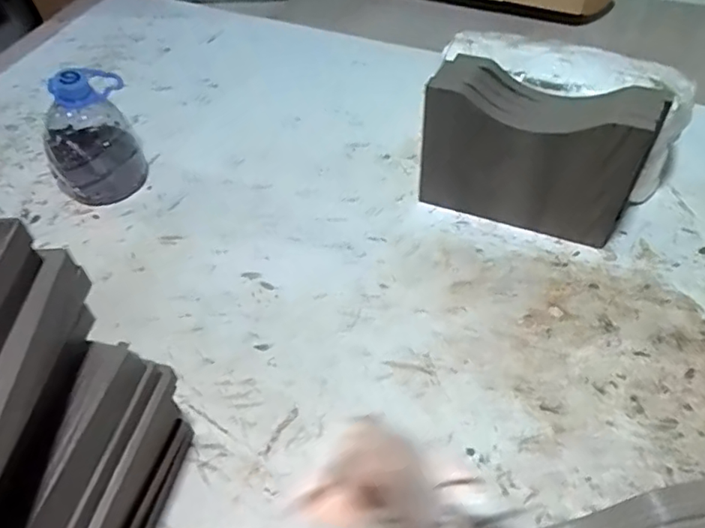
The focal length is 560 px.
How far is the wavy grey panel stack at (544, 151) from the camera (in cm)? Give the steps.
Edges: (424, 93), (657, 136)
Physical size ≈ 23.0 cm
Size in the image = √((657 − 424)² + (136 − 93)²) = 237 px
Distance from the camera = focal length × physical size / size in the image = 560 × 23.0 / 237 = 54.3 cm
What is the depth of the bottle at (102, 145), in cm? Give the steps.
Edges: (95, 68), (95, 206)
Physical size ≈ 14.7 cm
Size in the image = 206 − 68 = 138 px
Distance from the camera = focal length × physical size / size in the image = 560 × 14.7 / 138 = 59.7 cm
